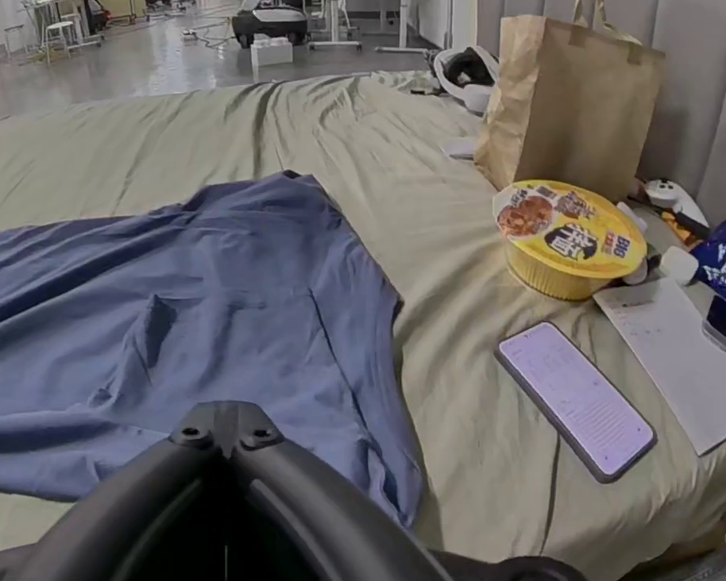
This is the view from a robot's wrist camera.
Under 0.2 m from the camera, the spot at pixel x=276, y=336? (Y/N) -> N.
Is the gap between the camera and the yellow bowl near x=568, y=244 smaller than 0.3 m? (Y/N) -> N.
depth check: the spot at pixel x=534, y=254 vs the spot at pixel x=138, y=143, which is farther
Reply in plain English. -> Depth comparison of the spot at pixel x=534, y=254 and the spot at pixel x=138, y=143: the farther is the spot at pixel x=138, y=143.
